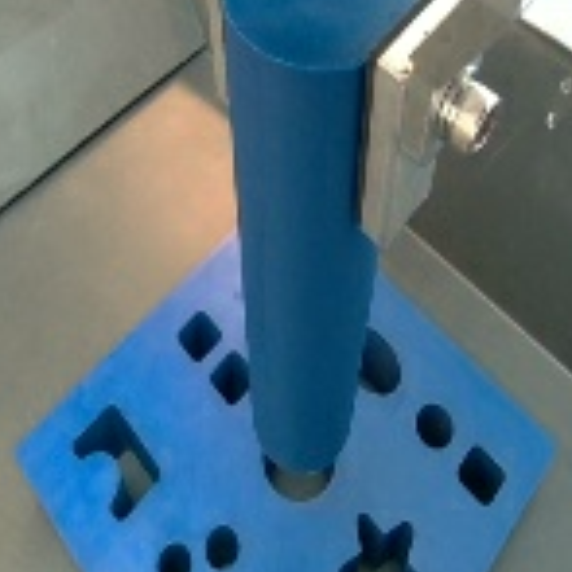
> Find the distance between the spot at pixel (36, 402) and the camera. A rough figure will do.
42 centimetres
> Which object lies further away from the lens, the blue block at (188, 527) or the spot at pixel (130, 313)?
the spot at pixel (130, 313)
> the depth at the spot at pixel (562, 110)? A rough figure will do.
37 centimetres
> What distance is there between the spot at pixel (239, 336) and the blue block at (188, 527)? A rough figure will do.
9 centimetres
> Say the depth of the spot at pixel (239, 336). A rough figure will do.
39 centimetres
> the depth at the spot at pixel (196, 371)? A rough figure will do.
38 centimetres
